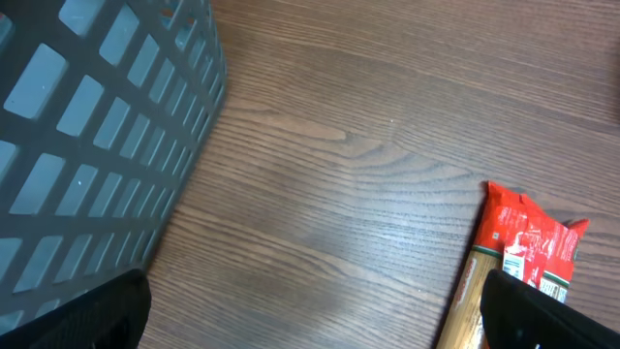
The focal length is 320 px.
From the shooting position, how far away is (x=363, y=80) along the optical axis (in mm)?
337

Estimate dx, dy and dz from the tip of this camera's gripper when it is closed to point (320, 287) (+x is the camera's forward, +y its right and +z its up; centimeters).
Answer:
(20.4, 0.9, -7.2)

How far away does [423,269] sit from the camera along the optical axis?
0.300 m

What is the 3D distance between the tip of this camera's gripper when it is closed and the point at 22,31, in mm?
121

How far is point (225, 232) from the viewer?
31.1cm

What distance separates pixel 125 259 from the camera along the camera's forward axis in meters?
0.228

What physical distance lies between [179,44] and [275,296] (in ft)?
0.746

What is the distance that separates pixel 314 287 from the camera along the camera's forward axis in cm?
30.0

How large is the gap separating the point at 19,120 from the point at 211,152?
217 millimetres

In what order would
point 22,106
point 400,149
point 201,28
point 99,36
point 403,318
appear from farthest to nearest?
point 400,149 > point 403,318 > point 201,28 > point 99,36 > point 22,106

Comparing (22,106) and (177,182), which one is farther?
(177,182)

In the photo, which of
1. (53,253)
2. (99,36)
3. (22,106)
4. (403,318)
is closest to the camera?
(22,106)

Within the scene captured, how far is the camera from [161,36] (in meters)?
0.168

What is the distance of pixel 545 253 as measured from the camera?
26.2 cm

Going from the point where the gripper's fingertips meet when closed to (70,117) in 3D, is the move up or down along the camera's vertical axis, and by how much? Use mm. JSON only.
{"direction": "up", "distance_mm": 58}

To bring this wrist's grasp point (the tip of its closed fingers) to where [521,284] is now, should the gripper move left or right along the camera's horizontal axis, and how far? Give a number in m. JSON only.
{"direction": "right", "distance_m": 0.054}

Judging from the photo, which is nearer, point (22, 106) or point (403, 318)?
point (22, 106)

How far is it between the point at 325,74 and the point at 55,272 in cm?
28.2

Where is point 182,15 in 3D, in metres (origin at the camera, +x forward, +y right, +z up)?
(0.181, -0.075, 0.093)

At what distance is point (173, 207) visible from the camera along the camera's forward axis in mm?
291

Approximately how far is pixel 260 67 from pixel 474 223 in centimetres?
27.4

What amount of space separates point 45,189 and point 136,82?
0.066 m

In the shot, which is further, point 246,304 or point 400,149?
point 400,149

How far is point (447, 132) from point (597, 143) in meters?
0.154

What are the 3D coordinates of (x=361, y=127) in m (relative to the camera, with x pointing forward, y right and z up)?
(0.328, 0.052, 0.050)

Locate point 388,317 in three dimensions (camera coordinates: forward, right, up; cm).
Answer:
(29.3, 7.2, -13.2)

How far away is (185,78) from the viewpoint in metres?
0.212
